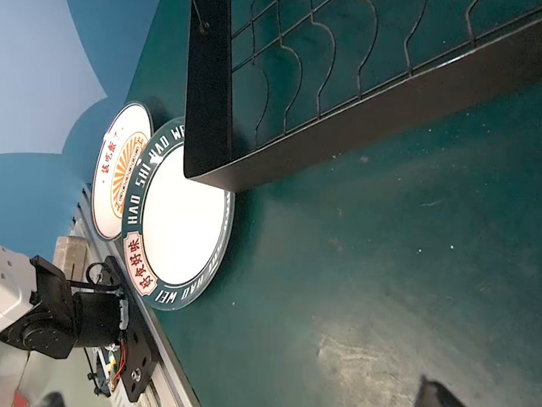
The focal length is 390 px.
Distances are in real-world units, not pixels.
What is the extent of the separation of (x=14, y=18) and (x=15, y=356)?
24.46 inches

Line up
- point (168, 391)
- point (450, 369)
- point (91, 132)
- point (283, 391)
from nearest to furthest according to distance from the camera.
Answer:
point (450, 369)
point (283, 391)
point (168, 391)
point (91, 132)

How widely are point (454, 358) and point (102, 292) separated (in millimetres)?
416

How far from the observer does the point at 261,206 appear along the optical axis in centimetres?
36.1

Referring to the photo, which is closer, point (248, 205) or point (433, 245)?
point (433, 245)

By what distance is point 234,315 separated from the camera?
1.191 feet

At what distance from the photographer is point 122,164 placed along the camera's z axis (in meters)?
0.59

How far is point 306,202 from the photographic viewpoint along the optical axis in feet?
1.06

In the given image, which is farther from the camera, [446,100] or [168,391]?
[168,391]

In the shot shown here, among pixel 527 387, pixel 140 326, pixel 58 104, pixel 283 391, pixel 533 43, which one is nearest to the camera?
pixel 533 43

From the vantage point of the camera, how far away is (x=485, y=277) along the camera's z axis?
0.23m

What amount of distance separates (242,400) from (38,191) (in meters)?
0.56

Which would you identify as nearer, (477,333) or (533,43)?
(533,43)

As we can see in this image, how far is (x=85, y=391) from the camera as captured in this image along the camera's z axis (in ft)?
1.84

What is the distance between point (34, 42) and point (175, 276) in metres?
0.45

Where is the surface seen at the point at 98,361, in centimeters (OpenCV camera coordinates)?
(-24.7, 20.7, 53.6)

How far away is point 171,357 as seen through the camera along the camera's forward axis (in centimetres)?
42.8

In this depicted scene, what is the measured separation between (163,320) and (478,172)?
0.35m

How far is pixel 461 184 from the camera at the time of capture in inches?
9.49

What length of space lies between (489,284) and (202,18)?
0.31 metres

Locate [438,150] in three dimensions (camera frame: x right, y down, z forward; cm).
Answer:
(10.2, -3.1, 25.4)

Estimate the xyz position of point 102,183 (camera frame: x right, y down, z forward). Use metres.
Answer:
(-0.281, -0.033, 0.615)

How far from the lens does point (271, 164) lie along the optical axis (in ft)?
0.94
